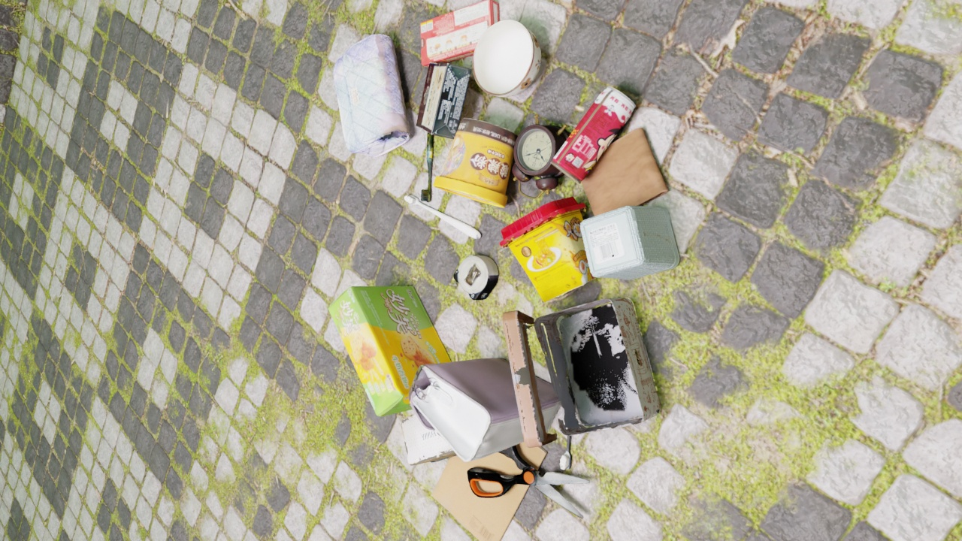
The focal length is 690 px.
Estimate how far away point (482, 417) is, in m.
0.971
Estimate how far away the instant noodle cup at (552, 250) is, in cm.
100.2
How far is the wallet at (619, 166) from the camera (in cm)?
98.3
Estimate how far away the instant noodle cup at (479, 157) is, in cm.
107.9
